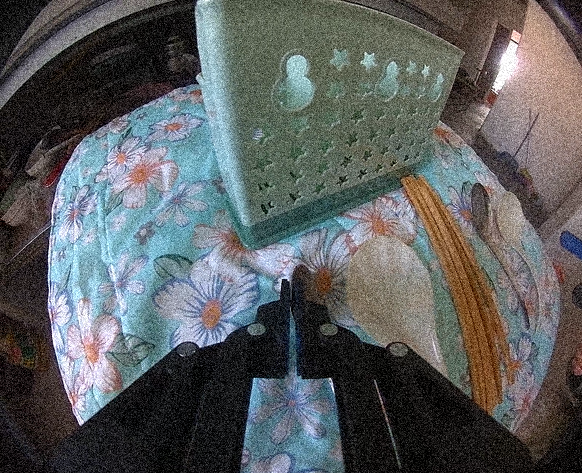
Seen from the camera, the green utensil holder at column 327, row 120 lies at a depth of 10.6 cm.
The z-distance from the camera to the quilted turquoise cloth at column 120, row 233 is 13.6 cm.
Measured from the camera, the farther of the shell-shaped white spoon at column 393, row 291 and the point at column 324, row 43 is the shell-shaped white spoon at column 393, row 291.
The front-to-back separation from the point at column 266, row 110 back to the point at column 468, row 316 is 3.8 cm.
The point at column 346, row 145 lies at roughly 12.7 cm from the camera.
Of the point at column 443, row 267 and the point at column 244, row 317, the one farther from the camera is the point at column 443, row 267.
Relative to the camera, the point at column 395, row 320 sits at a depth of 13.0 cm.
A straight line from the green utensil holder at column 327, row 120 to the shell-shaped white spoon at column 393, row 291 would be 11.6 cm long.
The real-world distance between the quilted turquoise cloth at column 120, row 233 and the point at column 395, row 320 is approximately 21.0 cm.
